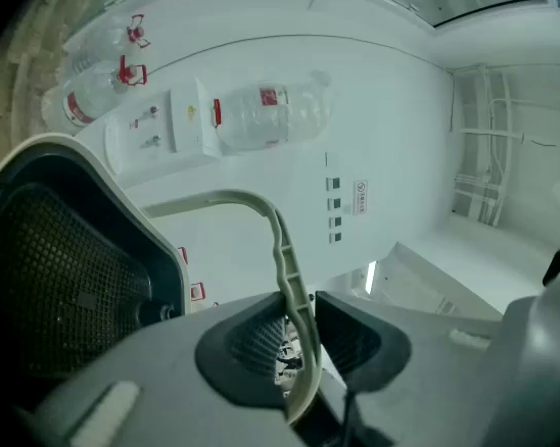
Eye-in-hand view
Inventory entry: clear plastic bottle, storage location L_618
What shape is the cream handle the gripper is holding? It's a long, thin curved strip that bends like a hook.
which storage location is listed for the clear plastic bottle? Location L_618
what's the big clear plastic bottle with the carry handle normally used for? It's normally used for storing and carrying water or another liquid.
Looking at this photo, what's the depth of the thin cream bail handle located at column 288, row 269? 11.6 centimeters
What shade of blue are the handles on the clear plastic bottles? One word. Red
